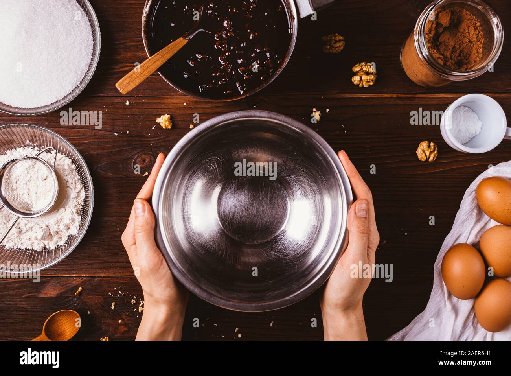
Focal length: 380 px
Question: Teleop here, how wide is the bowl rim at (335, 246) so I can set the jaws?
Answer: Around 18.9 cm across.

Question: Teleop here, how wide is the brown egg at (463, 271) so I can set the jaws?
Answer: Around 4.6 cm across.

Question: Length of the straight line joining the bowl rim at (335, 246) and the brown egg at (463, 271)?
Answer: Looks like 14.6 cm.

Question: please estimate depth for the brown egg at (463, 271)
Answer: That's 39.7 cm.

